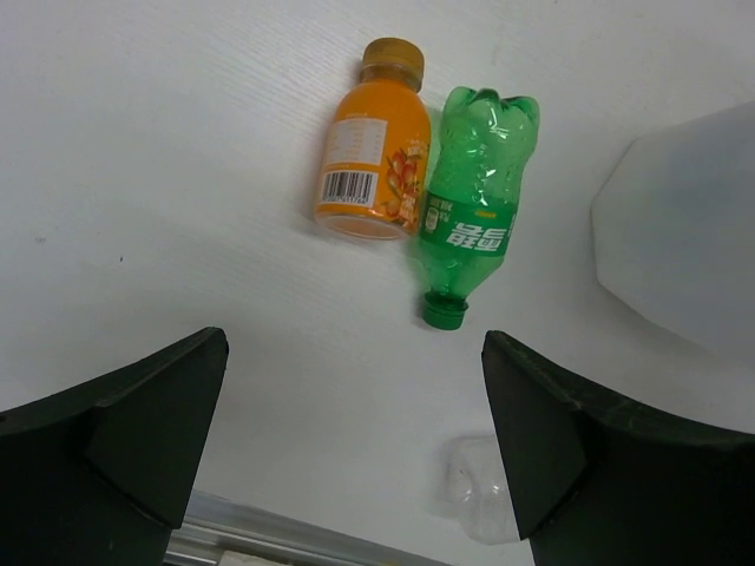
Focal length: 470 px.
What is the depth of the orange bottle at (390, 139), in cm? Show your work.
Physical size ≈ 5.9 cm
Opposite edges: (329, 131), (428, 145)
Size in the image = √((428 − 329)² + (145 − 131)²) = 100 px
Distance from the camera = focal length × physical size / size in the image = 470 × 5.9 / 100 = 27.7 cm
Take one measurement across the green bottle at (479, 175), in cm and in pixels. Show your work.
Physical size ≈ 15.5 cm
Opposite edges: (448, 329), (496, 93)
Size in the image = √((496 − 448)² + (329 − 93)²) = 241 px
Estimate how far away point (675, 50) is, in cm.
35.0
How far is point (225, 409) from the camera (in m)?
0.336
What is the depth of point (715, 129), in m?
0.263
